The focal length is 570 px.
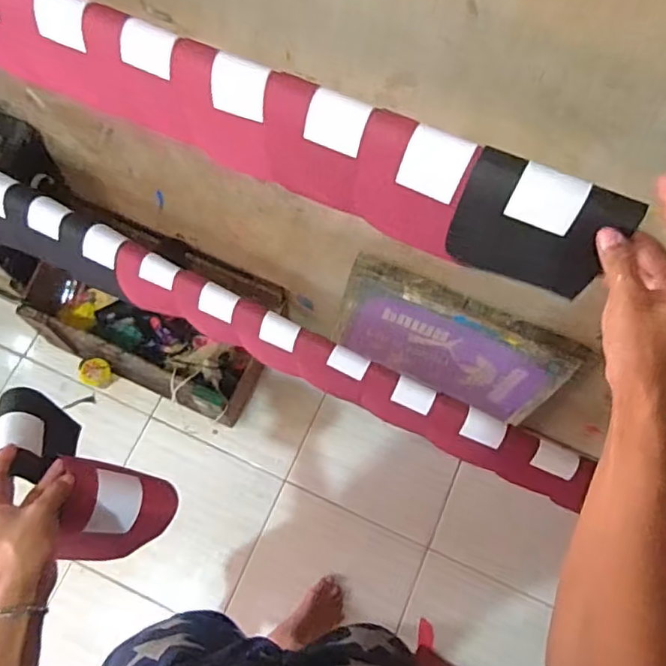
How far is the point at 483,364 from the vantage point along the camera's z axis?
1.169m

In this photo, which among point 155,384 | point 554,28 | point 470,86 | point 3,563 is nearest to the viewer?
point 3,563

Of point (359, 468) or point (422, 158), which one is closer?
point (422, 158)

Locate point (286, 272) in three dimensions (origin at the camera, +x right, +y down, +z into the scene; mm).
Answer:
(-114, -140, 1345)

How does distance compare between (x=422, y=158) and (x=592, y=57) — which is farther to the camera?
(x=592, y=57)

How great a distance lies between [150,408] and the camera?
1562 mm

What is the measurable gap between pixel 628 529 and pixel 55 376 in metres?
1.495

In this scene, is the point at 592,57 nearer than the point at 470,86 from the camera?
Yes

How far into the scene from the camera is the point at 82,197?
53.72 inches

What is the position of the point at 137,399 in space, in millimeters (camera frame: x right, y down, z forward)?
(-553, 190, 1552)

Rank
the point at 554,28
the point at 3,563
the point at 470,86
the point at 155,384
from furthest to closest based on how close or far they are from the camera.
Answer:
the point at 155,384 → the point at 470,86 → the point at 554,28 → the point at 3,563

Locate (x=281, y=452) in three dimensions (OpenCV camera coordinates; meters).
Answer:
(-0.140, 0.321, 1.491)

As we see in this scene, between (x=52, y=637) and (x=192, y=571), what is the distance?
34.9 centimetres

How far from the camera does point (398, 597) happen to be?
140.0cm

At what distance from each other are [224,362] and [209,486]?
332 mm

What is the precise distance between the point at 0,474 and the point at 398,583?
1.137m

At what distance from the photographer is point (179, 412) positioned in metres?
1.489

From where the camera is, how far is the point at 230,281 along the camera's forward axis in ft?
4.680

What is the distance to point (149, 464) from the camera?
1458 millimetres

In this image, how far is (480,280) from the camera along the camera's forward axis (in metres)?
1.052

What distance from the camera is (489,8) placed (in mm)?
586

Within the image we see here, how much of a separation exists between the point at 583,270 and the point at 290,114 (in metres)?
0.284

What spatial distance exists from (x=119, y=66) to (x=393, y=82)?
0.337m
